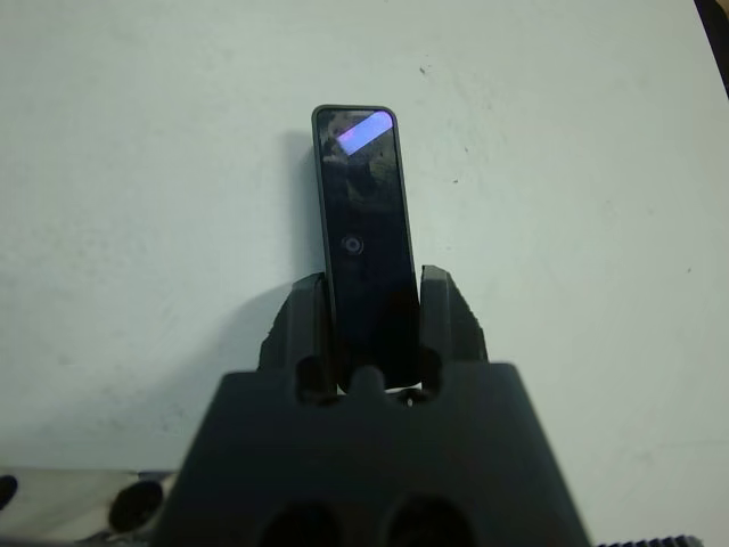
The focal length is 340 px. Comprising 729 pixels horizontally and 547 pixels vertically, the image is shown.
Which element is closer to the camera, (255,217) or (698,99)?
(255,217)

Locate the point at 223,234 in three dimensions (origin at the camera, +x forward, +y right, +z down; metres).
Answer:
(0.085, -0.039, -0.015)

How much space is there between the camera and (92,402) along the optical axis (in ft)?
0.239

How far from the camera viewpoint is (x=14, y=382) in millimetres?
67

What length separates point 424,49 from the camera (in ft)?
0.376

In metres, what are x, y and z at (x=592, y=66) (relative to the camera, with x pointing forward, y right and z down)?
(0.158, 0.103, -0.107)

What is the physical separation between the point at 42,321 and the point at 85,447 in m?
0.028

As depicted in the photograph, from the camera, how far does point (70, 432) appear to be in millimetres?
71

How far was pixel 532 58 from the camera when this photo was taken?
0.139 m

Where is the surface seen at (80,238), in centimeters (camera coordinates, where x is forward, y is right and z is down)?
(7.3, -6.4, -1.2)

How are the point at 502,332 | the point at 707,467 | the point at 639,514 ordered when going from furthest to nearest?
the point at 707,467 > the point at 639,514 > the point at 502,332

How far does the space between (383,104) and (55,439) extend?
0.120 meters

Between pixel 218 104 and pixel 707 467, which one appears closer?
pixel 218 104

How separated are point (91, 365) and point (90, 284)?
0.70 inches

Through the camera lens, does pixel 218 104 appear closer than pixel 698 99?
Yes

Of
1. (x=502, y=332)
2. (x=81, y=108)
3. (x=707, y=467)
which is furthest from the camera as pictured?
(x=707, y=467)

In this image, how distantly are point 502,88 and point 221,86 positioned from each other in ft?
0.336

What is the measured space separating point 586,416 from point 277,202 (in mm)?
151

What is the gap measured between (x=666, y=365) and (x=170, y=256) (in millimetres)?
230

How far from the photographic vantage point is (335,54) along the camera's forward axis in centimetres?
10.0

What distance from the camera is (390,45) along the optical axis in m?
0.109

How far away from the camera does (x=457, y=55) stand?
121 mm

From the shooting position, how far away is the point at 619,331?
159mm
